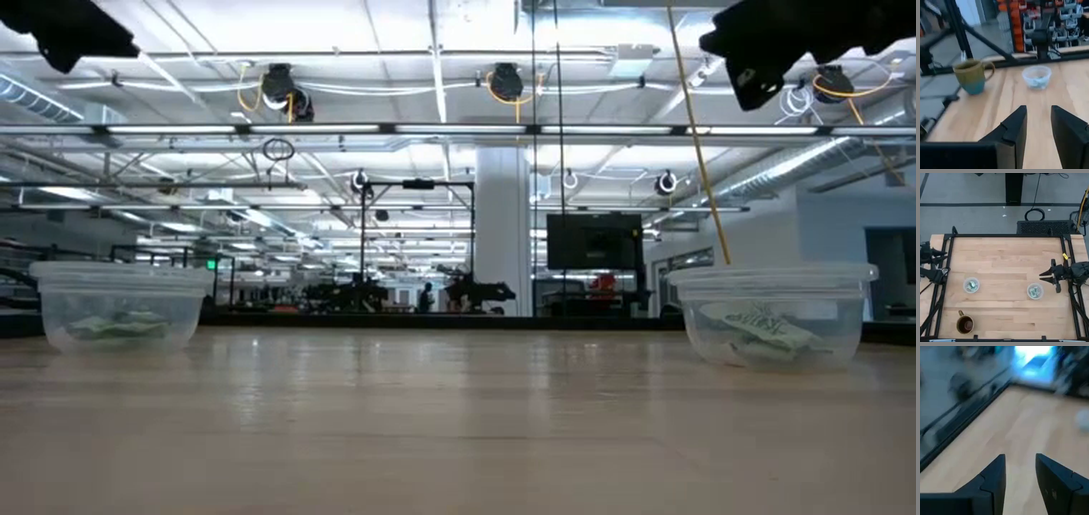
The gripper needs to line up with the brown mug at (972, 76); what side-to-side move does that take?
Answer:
18.2 cm left
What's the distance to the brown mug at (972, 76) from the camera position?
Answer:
roughly 51.0 cm
